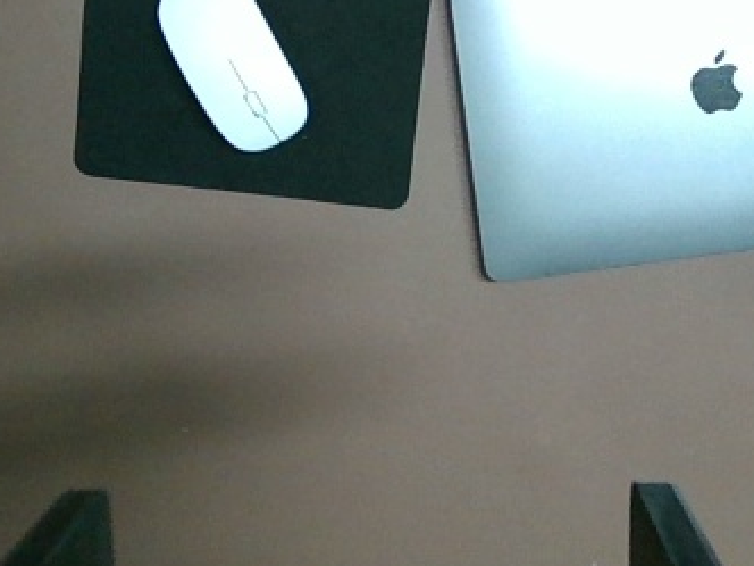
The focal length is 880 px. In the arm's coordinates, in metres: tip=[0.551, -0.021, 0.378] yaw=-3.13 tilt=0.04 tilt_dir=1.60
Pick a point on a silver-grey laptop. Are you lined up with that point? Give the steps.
Silver-grey laptop: pixel (714, 78)
Spot straight below the gripper: (415, 194)
Offset right in the image ≈ 0.183 m
Offset up in the image ≈ 0.068 m
Image right, in the arm's axes = (cos(yaw), sin(yaw)) = (cos(-3.13), sin(-3.13)) = (-1.000, -0.012)
Image up, in the arm's axes = (-sin(yaw), cos(yaw)) = (0.012, -1.000)
Move = offset right · image right + offset up · image up = 0.183 · (-1.000, -0.012) + 0.068 · (0.012, -1.000) = (-0.182, -0.070) m
Target = tip + move = (0.551, -0.021) + (-0.182, -0.070) = (0.369, -0.091) m
Distance to move = √((-0.182)² + (-0.070)²) = 0.195 m
Lined up (within 0.02 m)? 0.195 ≥ 0.02, so no
